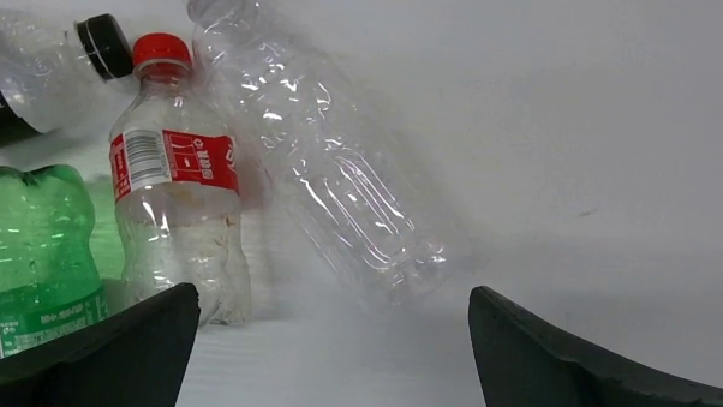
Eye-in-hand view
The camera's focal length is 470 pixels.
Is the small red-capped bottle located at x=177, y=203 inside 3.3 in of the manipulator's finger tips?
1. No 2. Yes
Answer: 1
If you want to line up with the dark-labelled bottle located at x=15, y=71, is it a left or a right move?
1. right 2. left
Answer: 2
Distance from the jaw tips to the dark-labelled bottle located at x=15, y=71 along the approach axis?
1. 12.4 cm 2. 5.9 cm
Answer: 1
